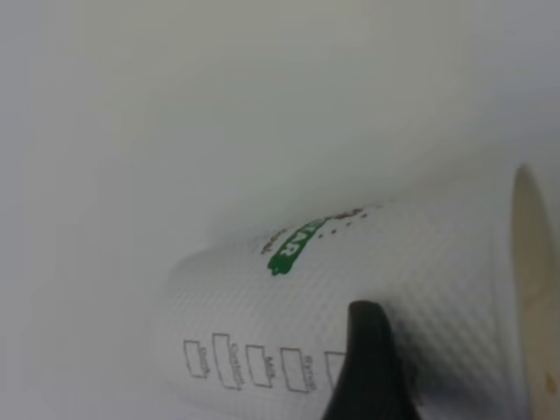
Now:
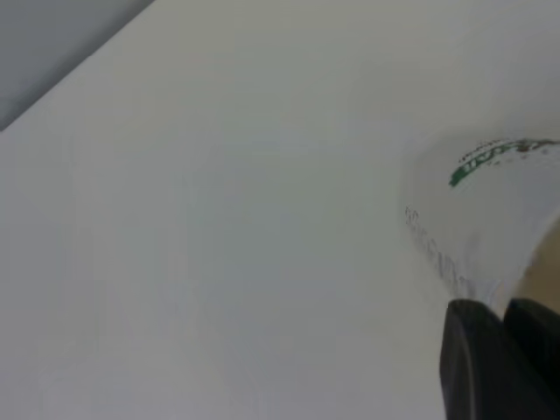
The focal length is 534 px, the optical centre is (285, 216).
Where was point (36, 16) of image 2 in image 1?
out of view
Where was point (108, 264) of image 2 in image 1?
out of view
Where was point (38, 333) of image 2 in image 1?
out of view
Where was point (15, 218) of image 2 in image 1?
out of view
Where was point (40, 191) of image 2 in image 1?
out of view
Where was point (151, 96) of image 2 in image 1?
out of view
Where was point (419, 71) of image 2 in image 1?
[274, 71]
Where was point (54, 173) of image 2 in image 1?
out of view
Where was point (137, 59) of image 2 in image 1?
out of view
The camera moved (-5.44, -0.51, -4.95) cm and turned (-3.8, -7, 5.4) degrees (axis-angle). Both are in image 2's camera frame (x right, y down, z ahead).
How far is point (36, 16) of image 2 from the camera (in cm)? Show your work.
Match in image 1: out of view, so can't triangulate
Estimated depth ≈ 43.2 cm
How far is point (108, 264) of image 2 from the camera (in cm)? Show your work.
Match in image 1: out of view, so can't triangulate
Estimated depth ≈ 42.0 cm
